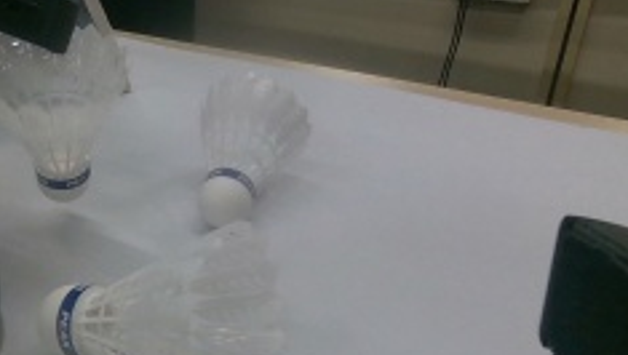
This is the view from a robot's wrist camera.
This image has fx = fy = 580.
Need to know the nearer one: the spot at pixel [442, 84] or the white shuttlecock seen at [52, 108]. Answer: The white shuttlecock seen at [52, 108].
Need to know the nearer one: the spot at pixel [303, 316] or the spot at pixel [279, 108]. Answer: The spot at pixel [303, 316].
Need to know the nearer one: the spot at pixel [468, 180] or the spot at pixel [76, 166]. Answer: The spot at pixel [76, 166].
